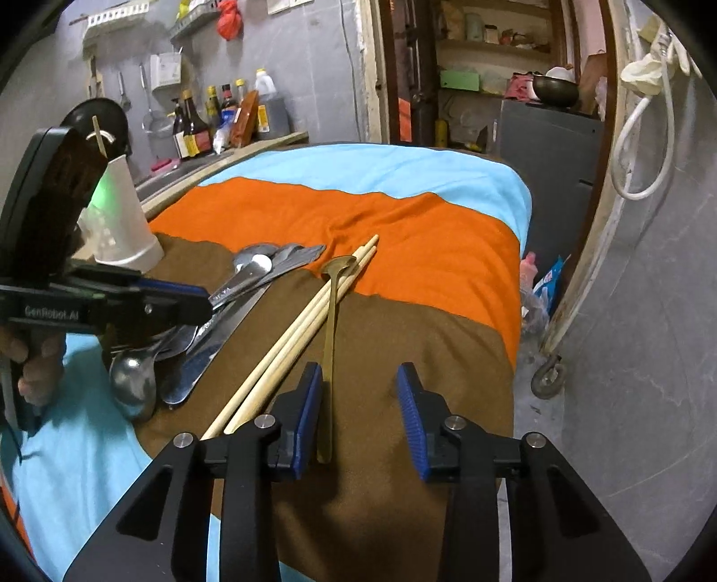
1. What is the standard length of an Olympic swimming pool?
50 metres
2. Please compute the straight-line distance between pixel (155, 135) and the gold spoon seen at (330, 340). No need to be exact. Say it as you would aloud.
one hundred twelve centimetres
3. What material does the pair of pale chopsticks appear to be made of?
Wood or bamboo
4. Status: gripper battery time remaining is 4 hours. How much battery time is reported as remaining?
4 hours
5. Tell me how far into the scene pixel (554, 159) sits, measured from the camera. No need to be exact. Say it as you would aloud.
seventy-four centimetres
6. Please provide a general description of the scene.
Two black grippers are positioned over a surface covered with a cloth in blue, orange and brown bands, on which several utensils are lying. Bottles stand near the wall in the background on the left, and a doorway reveals shelves holding various household items. The surrounding walls are grey.
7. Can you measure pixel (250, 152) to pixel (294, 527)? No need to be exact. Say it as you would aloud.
seventy-seven centimetres
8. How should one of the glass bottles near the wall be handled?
It should be gripped firmly but gently around its body and kept upright.
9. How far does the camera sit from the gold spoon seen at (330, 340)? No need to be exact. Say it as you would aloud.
fifteen centimetres
